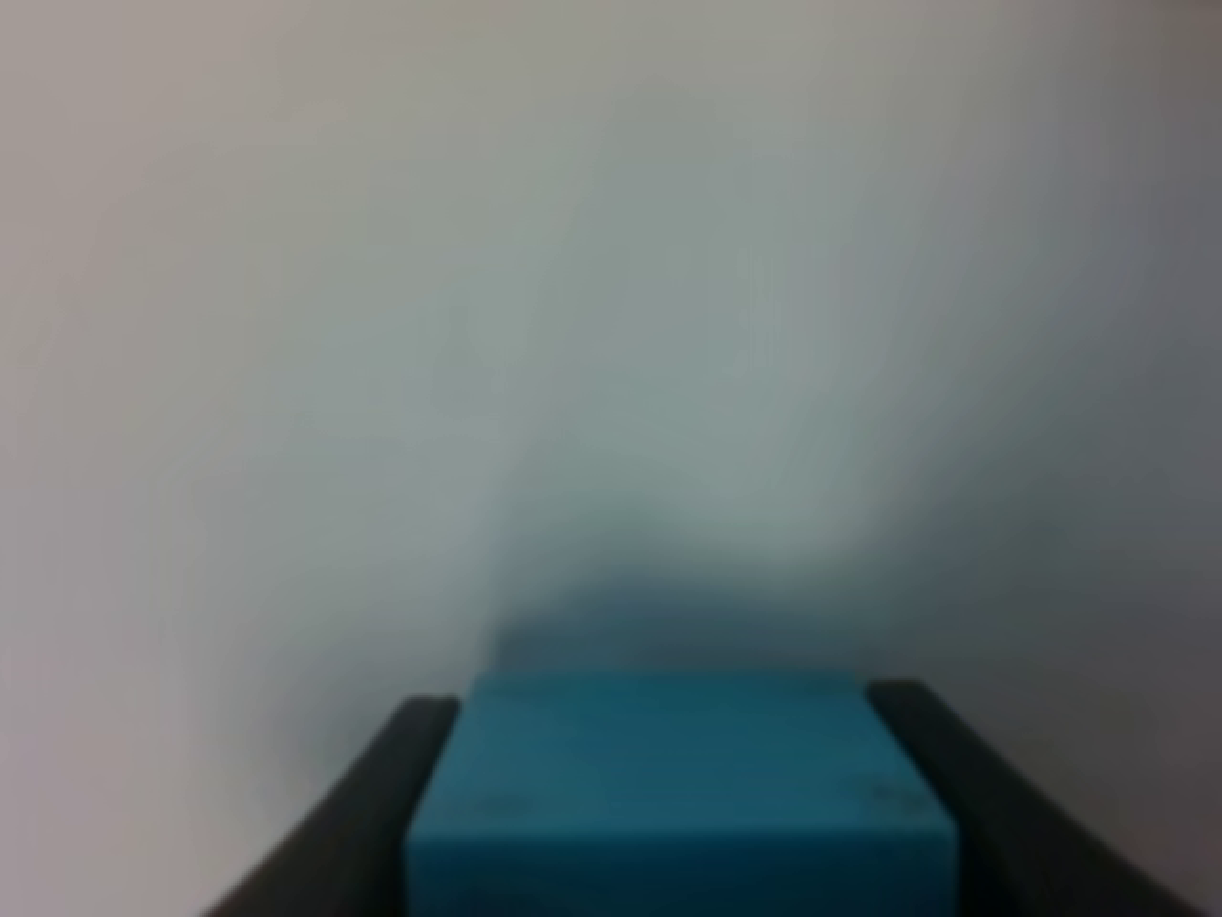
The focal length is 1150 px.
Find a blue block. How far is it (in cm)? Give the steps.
Location: (587, 793)
Endpoints: (424, 795), (932, 795)
Size in the image = 932 - 424 = 508 px
Physical size ≈ 4.7 cm
Depth = focal length × physical size / size in the image = 1150 × 4.7 / 508 = 10.6 cm
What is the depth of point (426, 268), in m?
0.138
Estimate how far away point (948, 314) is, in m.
0.128
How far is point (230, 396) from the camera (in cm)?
14.5
